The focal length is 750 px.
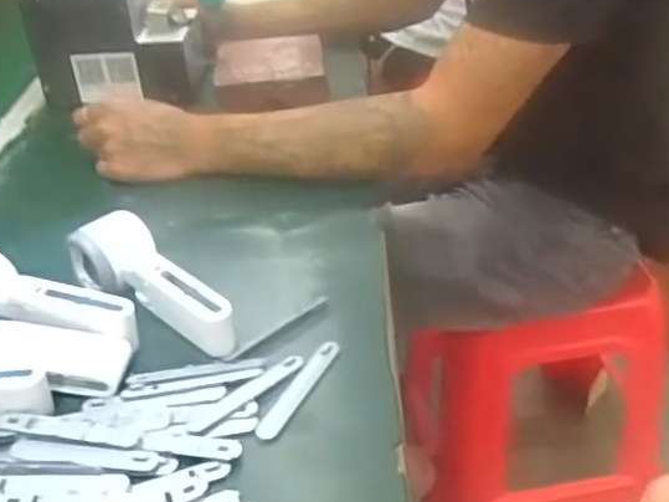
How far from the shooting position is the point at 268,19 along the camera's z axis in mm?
1057

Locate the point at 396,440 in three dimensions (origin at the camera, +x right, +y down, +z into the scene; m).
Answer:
(0.038, 0.115, 0.461)

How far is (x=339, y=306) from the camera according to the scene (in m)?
0.565

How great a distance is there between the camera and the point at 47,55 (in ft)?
2.857

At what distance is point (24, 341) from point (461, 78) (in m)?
0.428

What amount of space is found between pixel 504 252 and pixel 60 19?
1.875ft

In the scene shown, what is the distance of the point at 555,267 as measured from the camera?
0.891m

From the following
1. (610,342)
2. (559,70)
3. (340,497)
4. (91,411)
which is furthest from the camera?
(610,342)

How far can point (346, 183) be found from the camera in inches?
28.75

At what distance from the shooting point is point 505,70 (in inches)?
26.38

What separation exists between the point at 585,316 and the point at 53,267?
0.646m

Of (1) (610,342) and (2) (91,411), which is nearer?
(2) (91,411)

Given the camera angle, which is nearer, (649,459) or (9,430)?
(9,430)

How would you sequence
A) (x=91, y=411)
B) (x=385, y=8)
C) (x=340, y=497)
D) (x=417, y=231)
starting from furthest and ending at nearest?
1. (x=385, y=8)
2. (x=417, y=231)
3. (x=91, y=411)
4. (x=340, y=497)

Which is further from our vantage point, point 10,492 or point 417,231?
point 417,231

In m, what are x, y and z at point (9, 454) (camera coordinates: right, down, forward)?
(-0.199, 0.124, 0.457)

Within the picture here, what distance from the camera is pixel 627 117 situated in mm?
768

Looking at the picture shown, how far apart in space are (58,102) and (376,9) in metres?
0.477

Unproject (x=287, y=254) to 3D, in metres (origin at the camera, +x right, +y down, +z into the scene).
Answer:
(-0.040, 0.002, 0.629)

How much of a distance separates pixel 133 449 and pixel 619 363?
741 millimetres

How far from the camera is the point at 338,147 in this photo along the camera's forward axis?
717 mm

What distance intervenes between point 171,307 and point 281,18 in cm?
64.0

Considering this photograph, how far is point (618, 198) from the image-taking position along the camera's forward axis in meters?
0.845
